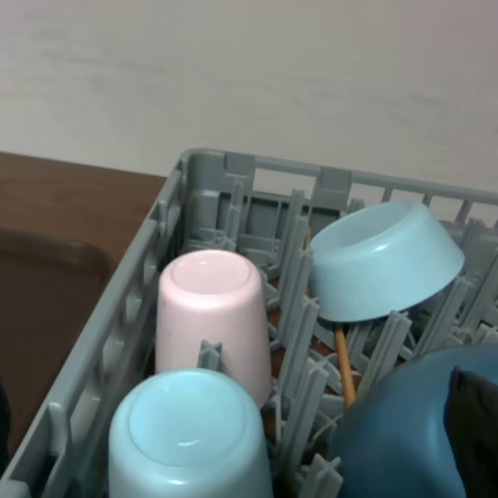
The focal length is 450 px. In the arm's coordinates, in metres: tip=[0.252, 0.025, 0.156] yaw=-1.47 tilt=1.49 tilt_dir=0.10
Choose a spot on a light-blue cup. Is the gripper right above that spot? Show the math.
Light-blue cup: at (190, 437)
Where the gripper would land: below the picture
Offset right in the picture ≈ -0.004 m
Offset up in the picture ≈ 0.040 m
Picture right, in the arm's axes = (cos(yaw), sin(yaw)) = (cos(-1.47), sin(-1.47)) = (0.101, -0.995)
Picture up, in the arm's axes = (-sin(yaw), cos(yaw)) = (0.995, 0.101)
Move = offset right * picture right + offset up * picture up = -0.004 * (0.101, -0.995) + 0.040 * (0.995, 0.101) = (0.039, 0.008) m
Goal = tip + move = (0.252, 0.025) + (0.039, 0.008) = (0.291, 0.033) m
Length of the move = sqrt(0.039^2 + 0.008^2) = 0.040 m
Lined up (within 0.02 m)? 0.040 >= 0.02, so no
